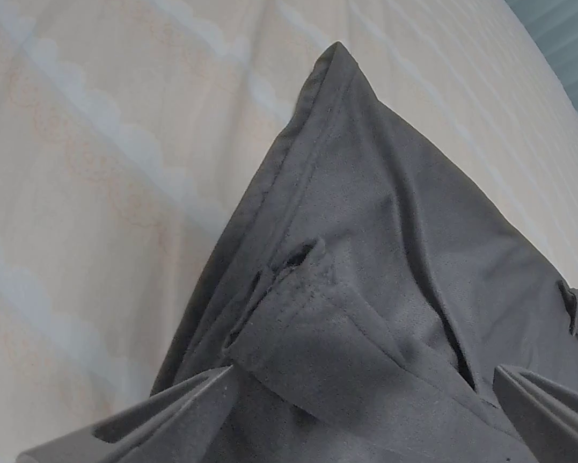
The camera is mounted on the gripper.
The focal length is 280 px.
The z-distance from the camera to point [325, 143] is 14.9 cm.
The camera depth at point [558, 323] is 22.5 cm.
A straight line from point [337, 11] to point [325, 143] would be 14.8 cm long.
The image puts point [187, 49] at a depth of 14.3 cm.
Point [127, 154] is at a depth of 12.1 cm.
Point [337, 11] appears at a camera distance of 19.8 cm.
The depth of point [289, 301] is 11.6 cm.
